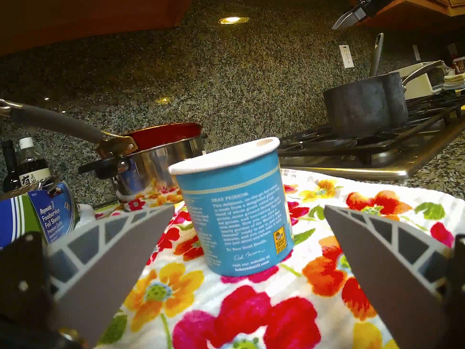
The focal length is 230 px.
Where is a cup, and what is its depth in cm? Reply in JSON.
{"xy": [232, 190], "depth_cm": 14.2}
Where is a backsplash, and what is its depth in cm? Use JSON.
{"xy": [251, 79], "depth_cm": 81.1}
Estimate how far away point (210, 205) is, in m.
0.147
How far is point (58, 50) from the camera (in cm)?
54.0
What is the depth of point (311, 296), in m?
0.118
